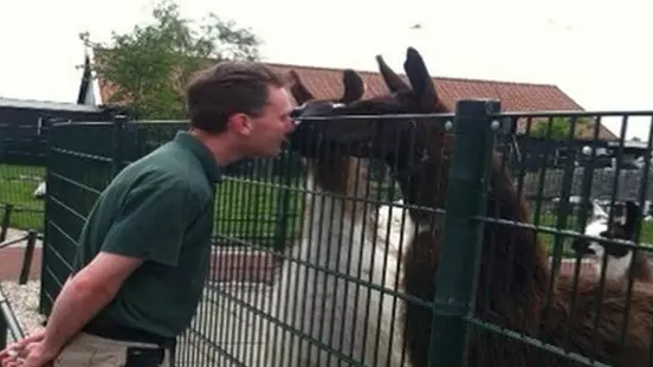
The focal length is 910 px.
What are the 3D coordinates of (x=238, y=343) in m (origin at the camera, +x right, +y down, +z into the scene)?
(-0.41, 0.75, 4.22)

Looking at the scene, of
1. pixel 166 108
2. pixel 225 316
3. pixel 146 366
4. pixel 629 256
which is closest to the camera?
pixel 629 256

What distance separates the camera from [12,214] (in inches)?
701

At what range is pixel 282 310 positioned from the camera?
153 inches

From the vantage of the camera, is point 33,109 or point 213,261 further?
point 33,109

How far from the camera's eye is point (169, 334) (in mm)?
2856

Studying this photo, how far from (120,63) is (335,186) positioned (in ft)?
135

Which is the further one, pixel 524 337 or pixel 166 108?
pixel 166 108

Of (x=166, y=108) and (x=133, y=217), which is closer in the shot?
(x=133, y=217)

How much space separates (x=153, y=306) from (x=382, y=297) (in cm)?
80

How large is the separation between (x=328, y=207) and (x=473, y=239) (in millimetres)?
995

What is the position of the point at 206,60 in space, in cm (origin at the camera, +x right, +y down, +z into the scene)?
(-616, -627, 4686)

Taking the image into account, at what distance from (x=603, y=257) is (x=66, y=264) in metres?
6.04

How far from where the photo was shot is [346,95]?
167 inches

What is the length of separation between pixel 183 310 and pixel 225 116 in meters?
0.62

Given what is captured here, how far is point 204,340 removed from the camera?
4653 mm

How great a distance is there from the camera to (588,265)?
307 centimetres

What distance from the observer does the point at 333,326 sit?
335 cm

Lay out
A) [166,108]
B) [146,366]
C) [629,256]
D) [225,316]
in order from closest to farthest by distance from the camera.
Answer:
[629,256]
[146,366]
[225,316]
[166,108]

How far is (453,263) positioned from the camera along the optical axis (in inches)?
100

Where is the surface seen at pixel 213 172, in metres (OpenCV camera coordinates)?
(-0.35, -0.04, 2.85)

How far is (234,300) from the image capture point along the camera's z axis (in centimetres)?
428

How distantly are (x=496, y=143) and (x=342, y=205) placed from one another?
88cm
